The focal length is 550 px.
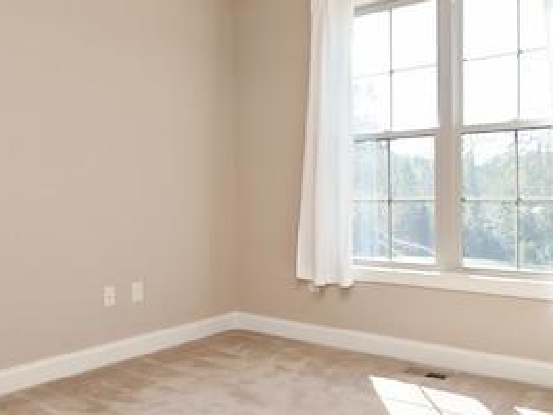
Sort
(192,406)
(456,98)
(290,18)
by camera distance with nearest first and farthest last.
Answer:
(192,406) → (456,98) → (290,18)

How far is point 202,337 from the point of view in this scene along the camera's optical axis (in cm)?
417

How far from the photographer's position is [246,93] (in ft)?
14.3

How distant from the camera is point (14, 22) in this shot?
305 cm

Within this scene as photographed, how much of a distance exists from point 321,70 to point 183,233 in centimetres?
155

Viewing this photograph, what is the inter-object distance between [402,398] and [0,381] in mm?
2135

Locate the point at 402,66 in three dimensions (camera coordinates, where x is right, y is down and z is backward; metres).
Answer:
(0.84, -0.95, -3.60)

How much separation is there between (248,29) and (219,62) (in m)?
0.35

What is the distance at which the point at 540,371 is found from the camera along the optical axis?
3.02 meters

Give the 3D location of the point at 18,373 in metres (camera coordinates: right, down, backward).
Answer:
(-1.42, 0.91, -3.09)

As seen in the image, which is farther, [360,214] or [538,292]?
[360,214]

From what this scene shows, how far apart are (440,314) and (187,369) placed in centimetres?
159

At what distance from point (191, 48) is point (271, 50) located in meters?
0.62

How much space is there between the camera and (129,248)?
371 cm

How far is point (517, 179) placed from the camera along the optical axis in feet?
10.3

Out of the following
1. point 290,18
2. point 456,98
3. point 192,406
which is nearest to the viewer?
point 192,406

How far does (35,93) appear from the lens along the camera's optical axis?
10.4ft

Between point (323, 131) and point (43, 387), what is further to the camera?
point (323, 131)

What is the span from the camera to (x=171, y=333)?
12.9ft

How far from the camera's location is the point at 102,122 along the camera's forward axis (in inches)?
138

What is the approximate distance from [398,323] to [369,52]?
6.05 feet

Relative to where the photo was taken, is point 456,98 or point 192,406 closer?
point 192,406

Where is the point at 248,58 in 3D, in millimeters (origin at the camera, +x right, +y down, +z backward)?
(-220, -1199, -4334)
